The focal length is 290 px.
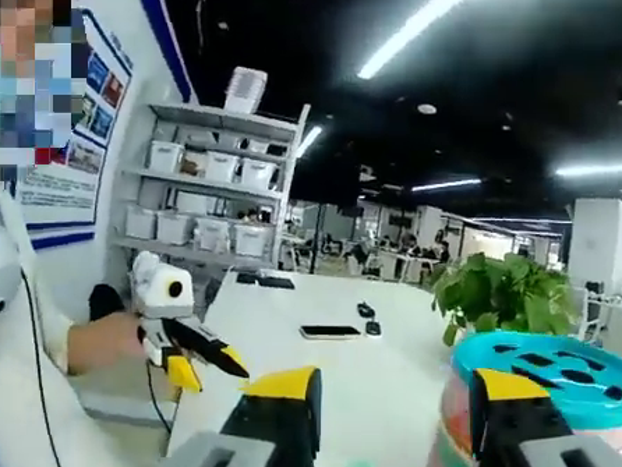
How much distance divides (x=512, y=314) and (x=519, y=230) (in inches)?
205.71

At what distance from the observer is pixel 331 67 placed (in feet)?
9.387

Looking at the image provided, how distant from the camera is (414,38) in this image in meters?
1.819

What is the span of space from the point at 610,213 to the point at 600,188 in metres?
0.468

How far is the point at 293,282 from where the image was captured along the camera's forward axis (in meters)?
1.498

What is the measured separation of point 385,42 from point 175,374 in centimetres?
253.8

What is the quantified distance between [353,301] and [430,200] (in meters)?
4.913

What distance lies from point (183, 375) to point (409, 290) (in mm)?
1585

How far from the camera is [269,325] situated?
31.50 inches

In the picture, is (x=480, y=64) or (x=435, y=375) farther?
(x=480, y=64)

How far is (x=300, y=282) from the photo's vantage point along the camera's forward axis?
4.983 ft

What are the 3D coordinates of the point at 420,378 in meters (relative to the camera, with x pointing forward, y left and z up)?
(0.540, -0.220, -0.313)

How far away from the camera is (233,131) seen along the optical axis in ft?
8.889

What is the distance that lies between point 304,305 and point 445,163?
14.286 ft

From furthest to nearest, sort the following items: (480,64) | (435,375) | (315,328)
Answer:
1. (480,64)
2. (315,328)
3. (435,375)

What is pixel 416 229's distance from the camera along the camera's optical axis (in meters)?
5.800

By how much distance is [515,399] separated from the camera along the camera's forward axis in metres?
0.064

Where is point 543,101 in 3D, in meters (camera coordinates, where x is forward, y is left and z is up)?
(1.964, -2.149, 1.357)

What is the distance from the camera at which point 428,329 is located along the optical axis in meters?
0.917

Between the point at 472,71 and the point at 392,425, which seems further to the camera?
the point at 472,71

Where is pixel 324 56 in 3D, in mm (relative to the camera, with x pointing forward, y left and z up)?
(2695, -35, 1857)

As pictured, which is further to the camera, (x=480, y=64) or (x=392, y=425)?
(x=480, y=64)

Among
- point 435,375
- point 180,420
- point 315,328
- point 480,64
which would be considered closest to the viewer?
point 180,420
